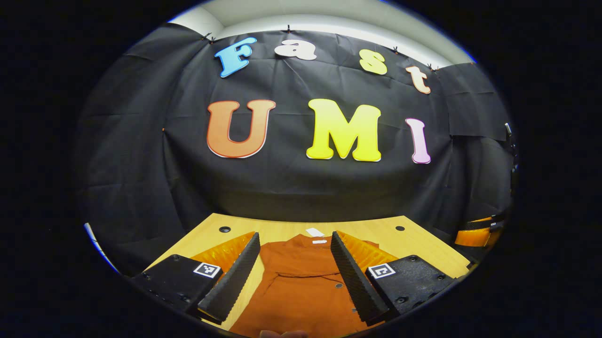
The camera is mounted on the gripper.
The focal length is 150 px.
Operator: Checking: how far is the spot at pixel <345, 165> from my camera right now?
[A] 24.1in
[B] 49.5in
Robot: [A] 24.1in
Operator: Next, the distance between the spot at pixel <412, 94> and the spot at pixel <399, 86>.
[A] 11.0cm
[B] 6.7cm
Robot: [A] 11.0cm
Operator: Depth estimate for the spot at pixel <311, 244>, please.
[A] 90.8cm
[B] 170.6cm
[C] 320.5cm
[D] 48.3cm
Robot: [D] 48.3cm
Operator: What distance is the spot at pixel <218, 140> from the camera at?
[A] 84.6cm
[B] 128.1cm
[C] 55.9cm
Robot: [C] 55.9cm
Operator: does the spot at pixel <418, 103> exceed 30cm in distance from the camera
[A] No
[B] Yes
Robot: [B] Yes
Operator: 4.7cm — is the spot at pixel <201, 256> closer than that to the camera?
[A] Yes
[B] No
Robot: [B] No
